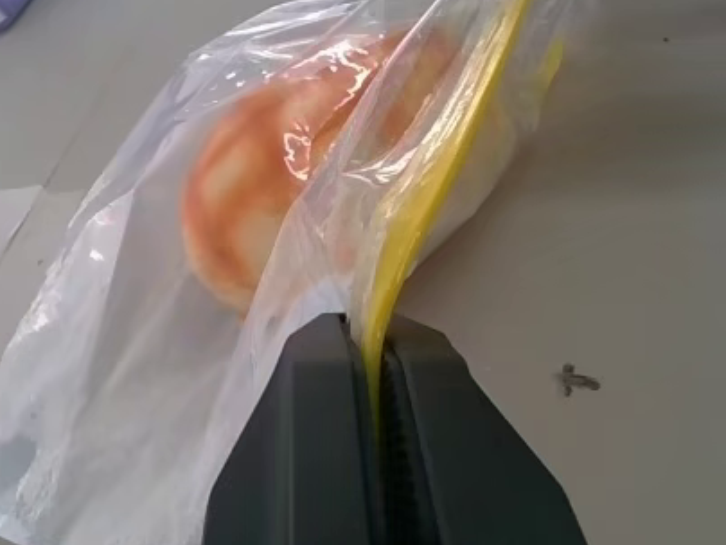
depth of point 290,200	7.1in
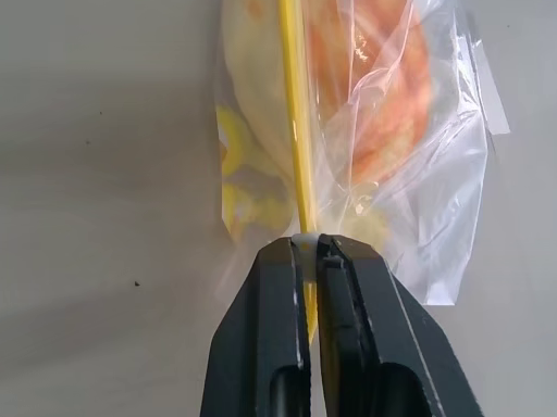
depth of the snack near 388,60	5.5in
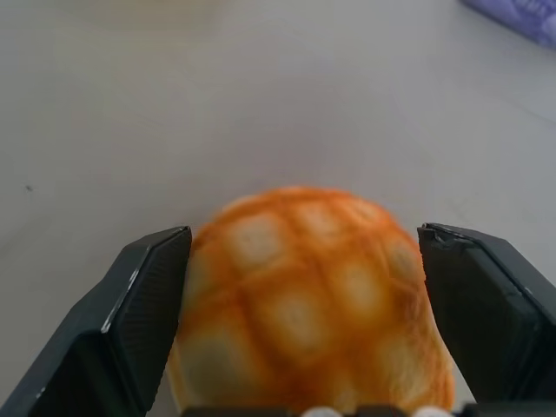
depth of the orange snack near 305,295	3.1in
